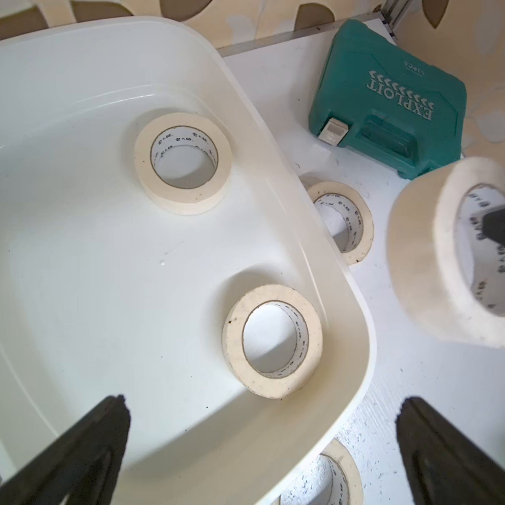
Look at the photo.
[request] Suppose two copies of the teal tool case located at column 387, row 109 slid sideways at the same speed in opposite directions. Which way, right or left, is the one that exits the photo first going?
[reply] Right
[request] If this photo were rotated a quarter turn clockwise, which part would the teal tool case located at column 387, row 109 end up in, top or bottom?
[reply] Bottom
